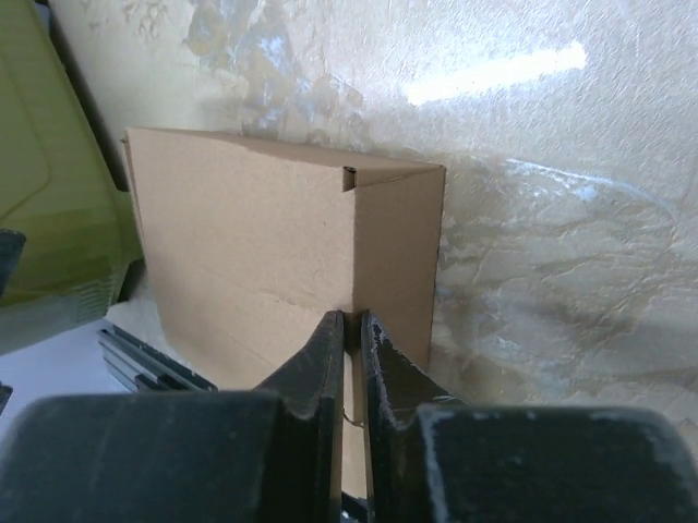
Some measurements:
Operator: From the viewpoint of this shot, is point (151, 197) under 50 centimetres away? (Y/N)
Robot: Y
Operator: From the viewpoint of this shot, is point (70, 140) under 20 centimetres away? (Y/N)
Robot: N
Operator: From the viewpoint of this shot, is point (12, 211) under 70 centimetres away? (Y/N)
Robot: Y
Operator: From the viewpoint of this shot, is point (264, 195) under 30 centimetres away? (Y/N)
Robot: Y
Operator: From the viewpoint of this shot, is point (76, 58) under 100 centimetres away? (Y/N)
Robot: Y
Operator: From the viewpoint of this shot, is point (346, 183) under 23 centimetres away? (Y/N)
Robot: Y
